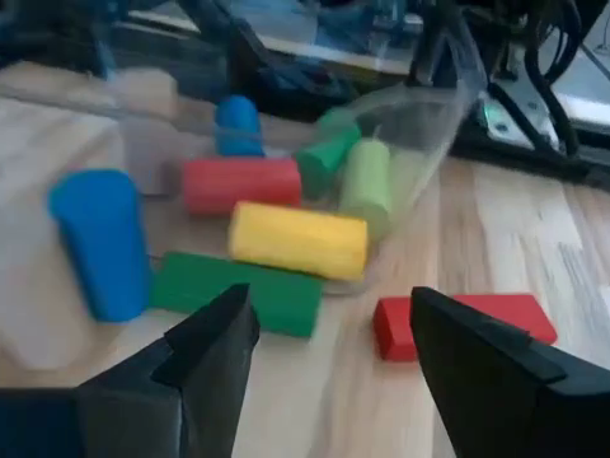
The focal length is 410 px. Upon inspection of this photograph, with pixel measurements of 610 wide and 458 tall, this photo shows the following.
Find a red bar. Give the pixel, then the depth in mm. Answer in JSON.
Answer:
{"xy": [240, 182], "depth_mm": 217}

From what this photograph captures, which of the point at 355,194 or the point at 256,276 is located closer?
the point at 256,276

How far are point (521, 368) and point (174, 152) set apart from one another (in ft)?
0.671

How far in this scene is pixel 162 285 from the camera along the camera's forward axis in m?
0.180

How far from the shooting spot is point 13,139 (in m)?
0.269

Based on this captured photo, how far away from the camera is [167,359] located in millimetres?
66

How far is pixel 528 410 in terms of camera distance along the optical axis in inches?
2.46

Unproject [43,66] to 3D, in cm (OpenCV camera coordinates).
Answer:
(-22.8, -14.2, 35.5)

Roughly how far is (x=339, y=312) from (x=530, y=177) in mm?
204

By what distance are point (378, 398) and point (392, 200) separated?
0.341 feet

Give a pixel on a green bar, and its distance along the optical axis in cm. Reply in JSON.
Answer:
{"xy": [276, 300], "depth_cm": 18.0}

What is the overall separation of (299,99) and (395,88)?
0.257 feet

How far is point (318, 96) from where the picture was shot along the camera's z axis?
12.30 inches

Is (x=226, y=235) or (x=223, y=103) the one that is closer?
(x=226, y=235)

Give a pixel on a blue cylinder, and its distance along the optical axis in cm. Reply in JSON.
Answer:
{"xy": [104, 242], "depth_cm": 14.7}

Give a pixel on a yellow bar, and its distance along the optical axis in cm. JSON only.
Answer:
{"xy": [298, 238], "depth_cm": 18.9}

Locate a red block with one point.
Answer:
(503, 312)

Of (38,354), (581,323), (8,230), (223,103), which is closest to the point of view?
(8,230)

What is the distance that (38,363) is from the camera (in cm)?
15.5

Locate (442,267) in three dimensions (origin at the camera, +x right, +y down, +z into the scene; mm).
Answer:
(75, 21, 226)

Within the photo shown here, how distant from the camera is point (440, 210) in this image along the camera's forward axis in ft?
0.868

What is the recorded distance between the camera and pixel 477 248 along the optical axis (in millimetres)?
241
